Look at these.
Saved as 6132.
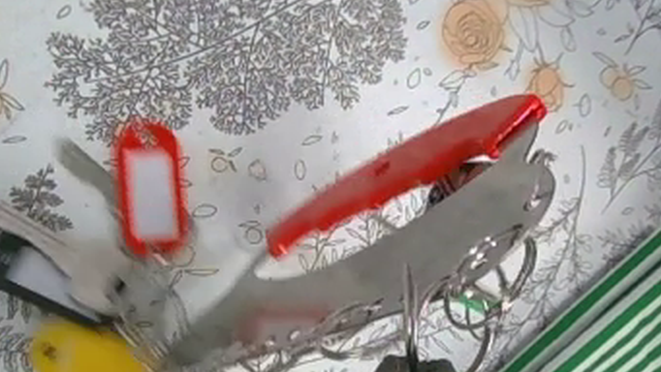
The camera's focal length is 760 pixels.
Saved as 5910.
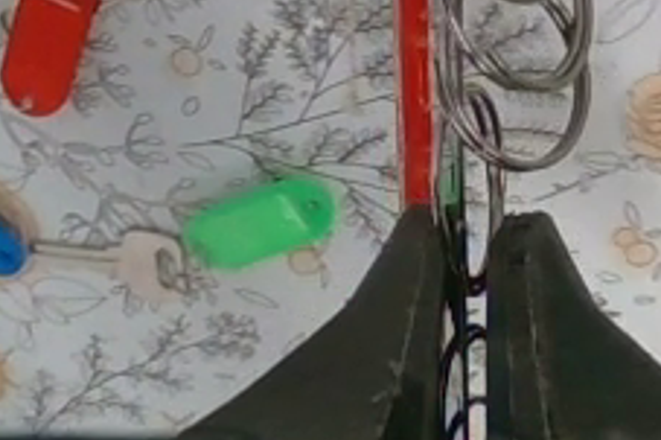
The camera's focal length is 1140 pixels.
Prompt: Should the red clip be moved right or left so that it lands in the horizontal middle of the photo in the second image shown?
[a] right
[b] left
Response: a

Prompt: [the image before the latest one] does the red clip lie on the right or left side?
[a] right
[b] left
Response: b

